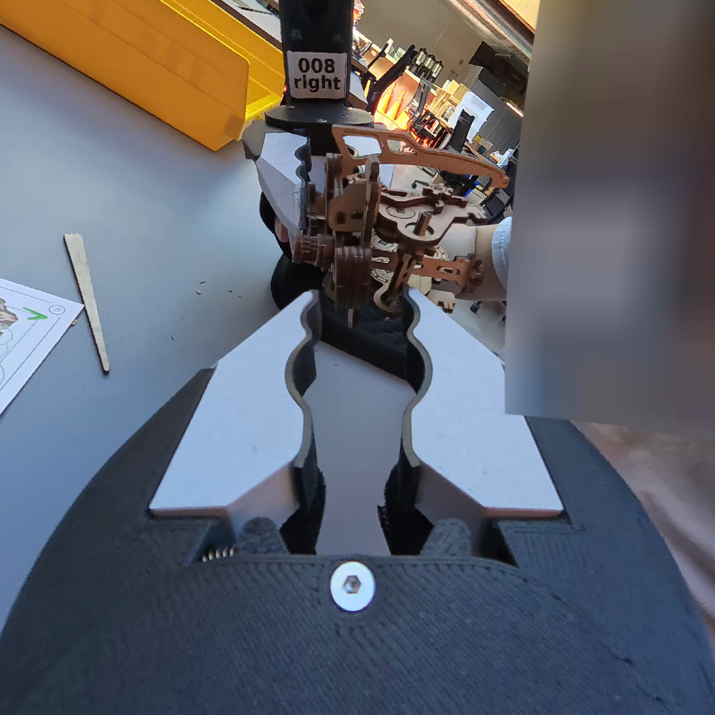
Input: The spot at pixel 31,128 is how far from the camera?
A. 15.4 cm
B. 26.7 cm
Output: B. 26.7 cm
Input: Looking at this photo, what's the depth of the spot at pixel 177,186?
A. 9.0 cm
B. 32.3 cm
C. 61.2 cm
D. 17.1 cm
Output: B. 32.3 cm
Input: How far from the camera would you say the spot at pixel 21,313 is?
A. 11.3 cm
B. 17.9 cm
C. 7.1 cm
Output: B. 17.9 cm
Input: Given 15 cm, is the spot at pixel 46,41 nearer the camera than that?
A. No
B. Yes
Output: A. No
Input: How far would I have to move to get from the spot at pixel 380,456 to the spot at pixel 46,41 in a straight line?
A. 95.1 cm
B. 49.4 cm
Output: B. 49.4 cm
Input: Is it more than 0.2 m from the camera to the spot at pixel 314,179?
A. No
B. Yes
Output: B. Yes
